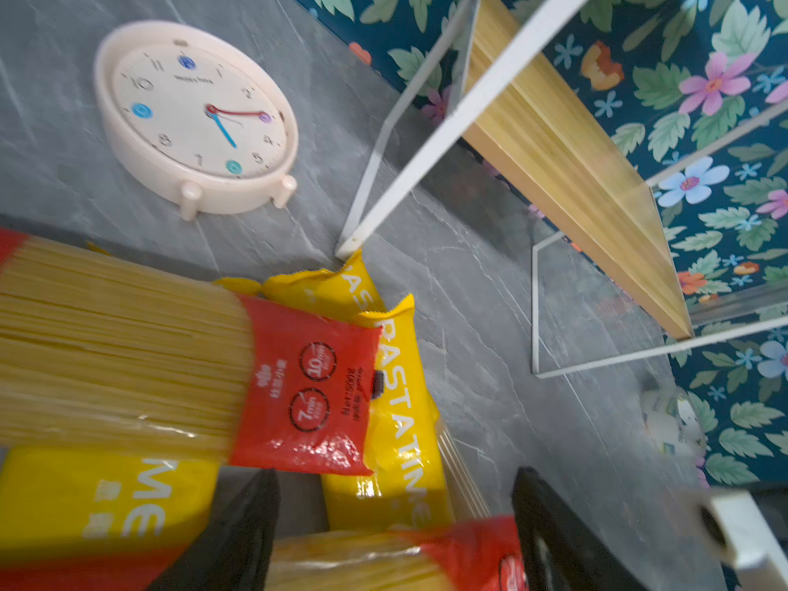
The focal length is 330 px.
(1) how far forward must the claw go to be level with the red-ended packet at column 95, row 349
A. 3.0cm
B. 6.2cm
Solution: B.
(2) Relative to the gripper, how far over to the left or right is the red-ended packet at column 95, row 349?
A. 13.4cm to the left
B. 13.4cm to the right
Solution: A.
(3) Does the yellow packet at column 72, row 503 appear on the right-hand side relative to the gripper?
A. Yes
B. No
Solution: B.
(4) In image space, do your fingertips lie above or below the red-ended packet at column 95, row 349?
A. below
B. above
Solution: A.
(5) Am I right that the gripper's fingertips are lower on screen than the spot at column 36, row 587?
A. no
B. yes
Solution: A.
